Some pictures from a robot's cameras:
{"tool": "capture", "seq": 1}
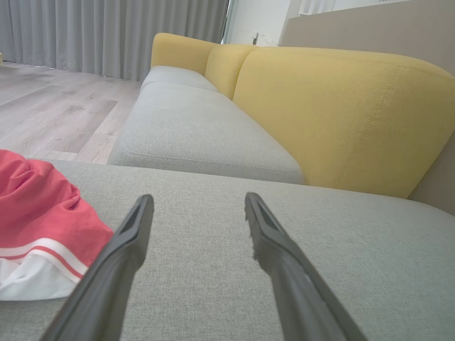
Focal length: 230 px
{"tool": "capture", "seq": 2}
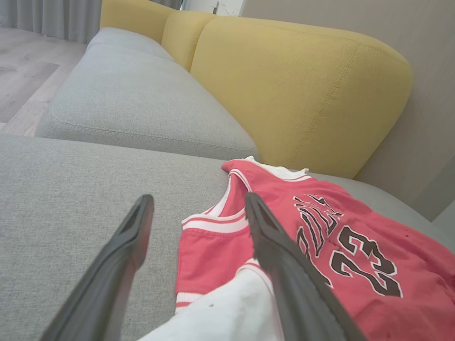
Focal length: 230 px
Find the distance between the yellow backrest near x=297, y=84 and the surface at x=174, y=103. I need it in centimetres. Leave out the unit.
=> 33
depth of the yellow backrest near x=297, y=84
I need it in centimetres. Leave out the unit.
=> 65
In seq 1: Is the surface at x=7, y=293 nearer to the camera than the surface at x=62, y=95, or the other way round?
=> surface at x=7, y=293
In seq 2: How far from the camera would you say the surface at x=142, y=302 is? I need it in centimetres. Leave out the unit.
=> 16
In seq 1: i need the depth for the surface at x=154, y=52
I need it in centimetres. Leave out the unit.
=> 253
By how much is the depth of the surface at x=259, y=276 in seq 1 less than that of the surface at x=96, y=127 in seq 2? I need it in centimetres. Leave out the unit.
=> 21
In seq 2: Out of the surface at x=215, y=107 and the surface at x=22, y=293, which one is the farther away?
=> surface at x=215, y=107
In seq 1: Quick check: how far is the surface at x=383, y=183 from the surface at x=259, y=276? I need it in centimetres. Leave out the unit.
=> 61
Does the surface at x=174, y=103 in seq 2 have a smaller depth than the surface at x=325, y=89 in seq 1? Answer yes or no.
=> yes
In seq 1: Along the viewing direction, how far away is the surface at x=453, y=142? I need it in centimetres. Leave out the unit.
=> 69
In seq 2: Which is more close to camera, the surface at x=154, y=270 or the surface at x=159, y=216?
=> surface at x=154, y=270
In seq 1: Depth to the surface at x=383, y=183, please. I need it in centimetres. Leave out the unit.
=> 70
